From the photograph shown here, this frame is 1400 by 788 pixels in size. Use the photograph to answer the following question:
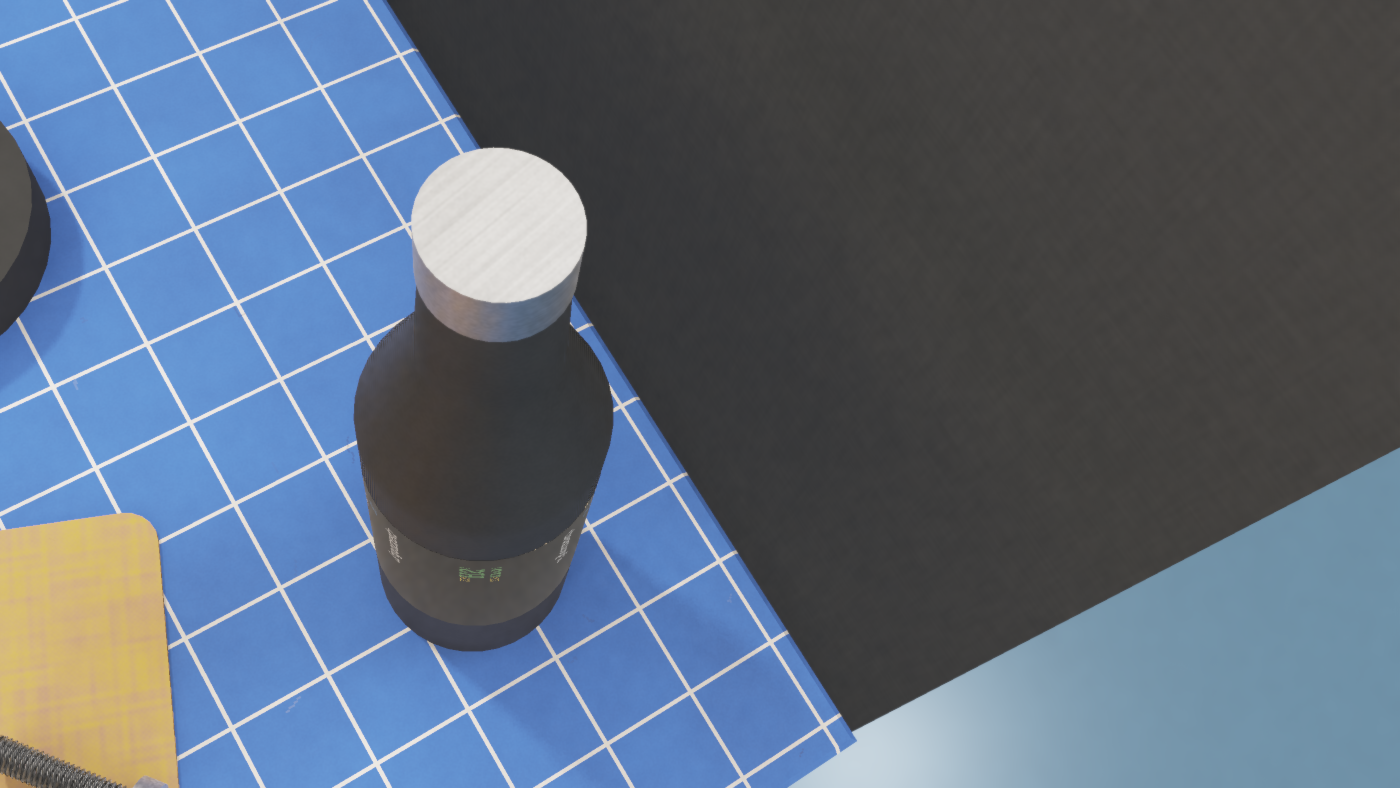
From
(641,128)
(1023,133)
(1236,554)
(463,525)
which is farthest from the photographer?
(1236,554)

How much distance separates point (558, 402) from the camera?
0.970ft

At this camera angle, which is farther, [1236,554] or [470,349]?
[1236,554]

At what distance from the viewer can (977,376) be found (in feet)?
1.823

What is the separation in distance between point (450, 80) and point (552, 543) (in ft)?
2.307

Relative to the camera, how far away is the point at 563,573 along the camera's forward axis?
407mm

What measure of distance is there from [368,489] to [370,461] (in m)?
0.024

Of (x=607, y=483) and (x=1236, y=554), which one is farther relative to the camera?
(x=1236, y=554)

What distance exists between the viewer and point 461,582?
360mm

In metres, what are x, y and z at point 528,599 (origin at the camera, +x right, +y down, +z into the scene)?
(-0.048, 0.058, 0.395)

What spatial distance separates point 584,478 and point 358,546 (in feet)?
0.510

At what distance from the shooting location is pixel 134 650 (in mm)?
426

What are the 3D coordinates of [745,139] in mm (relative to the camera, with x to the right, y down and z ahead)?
(20, -114, 634)

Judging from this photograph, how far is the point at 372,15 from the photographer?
1.712ft

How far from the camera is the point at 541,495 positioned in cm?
31.3

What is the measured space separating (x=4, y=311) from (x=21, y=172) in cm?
4.5

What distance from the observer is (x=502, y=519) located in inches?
12.37

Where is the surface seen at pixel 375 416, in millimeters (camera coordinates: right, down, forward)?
(-71, 5, 309)

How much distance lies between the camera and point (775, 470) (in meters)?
0.795

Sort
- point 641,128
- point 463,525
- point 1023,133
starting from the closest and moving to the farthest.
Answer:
1. point 463,525
2. point 1023,133
3. point 641,128

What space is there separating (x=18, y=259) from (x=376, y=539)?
163 mm

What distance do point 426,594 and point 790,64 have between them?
0.286 metres
